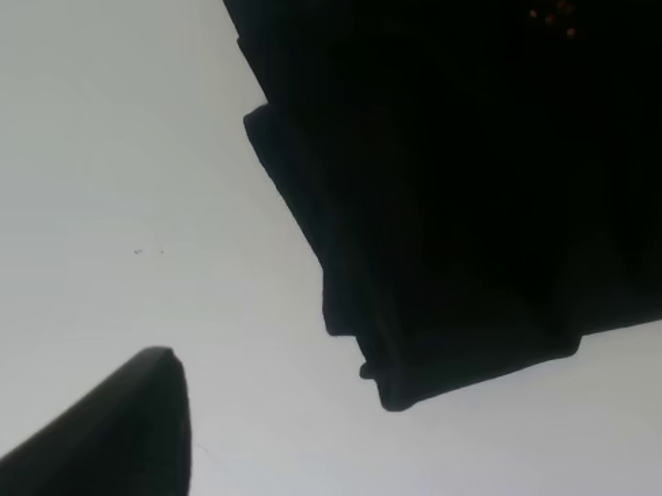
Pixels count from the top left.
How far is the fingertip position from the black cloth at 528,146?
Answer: That's about 12.1 cm.
